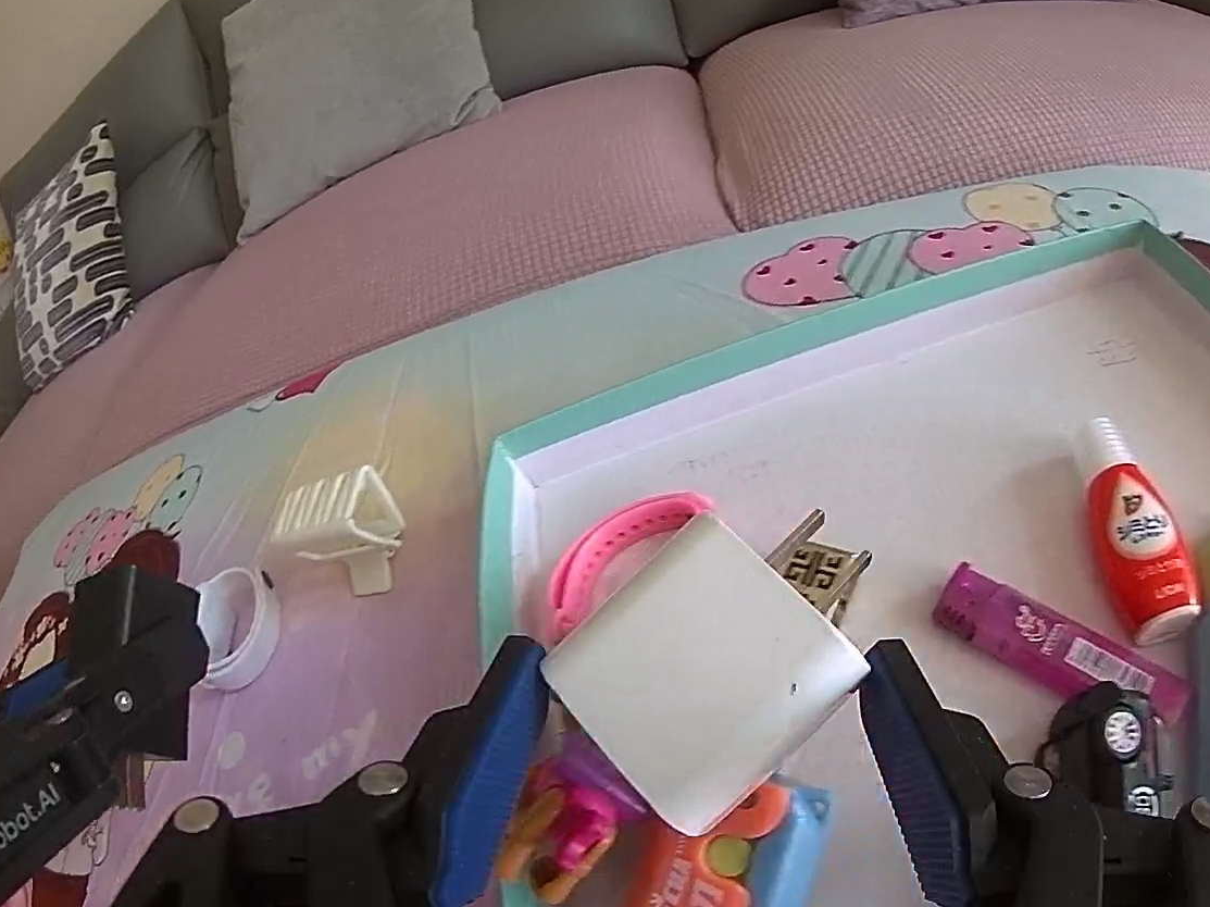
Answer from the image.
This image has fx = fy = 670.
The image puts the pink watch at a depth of 22.8 centimeters.
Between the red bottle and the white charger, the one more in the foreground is the white charger.
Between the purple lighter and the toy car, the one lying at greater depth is the purple lighter.
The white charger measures 4.1 centimeters across.
